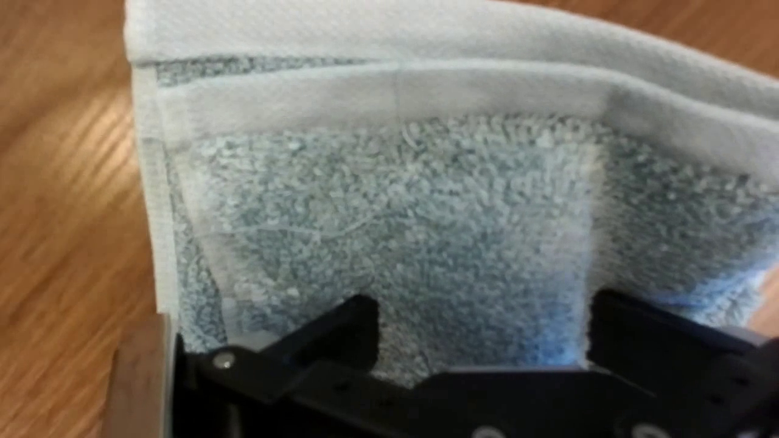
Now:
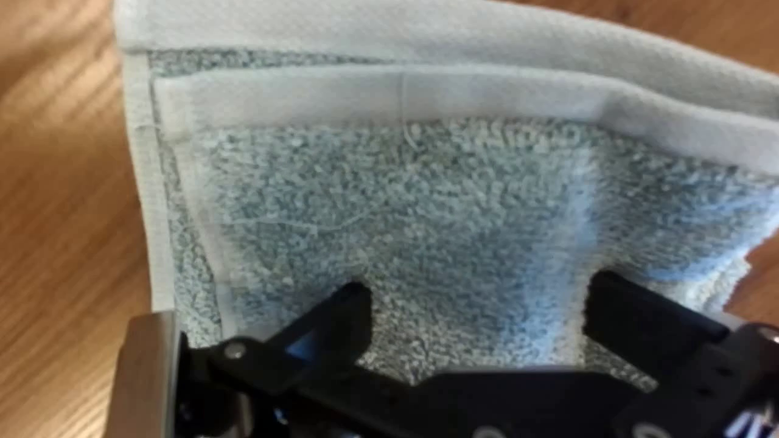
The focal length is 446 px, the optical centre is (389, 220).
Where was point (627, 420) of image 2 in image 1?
on the gripper
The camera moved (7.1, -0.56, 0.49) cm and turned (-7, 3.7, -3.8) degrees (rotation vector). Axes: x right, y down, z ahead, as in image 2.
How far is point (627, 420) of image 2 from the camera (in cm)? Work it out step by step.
Match in image 1: it moves with the camera, so can't triangulate
Depth by eye ≈ 7.4 cm
